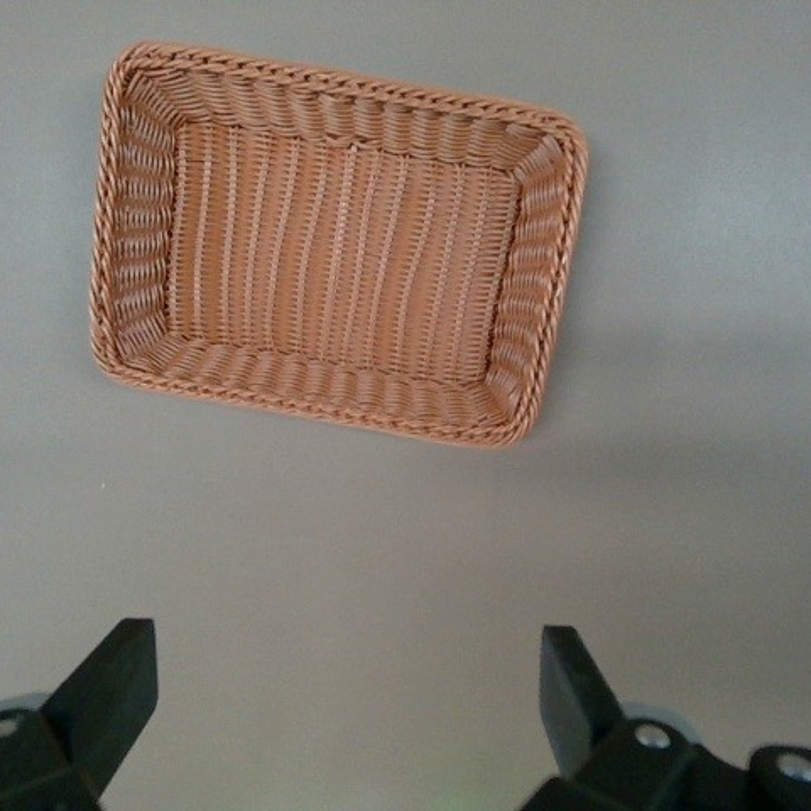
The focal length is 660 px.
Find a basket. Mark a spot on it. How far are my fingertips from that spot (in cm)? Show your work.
Where the fingertips would meet: at (349, 660), depth ≈ 16.4 cm
Basket: at (335, 245), depth ≈ 52.4 cm
Ahead = object depth - fingertip depth = 52.4 - 16.4 = 36.0 cm
Right of the fingertips ≈ -3.4 cm
Down from the fingertips ≈ -19.6 cm
Straight-line distance = √(ahead² + right² + down²) = √(36.0² + (-3.4)² + (-19.6)²) = 41.1 cm
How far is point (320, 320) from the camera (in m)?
0.537
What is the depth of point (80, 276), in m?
0.538
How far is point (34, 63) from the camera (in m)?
0.508
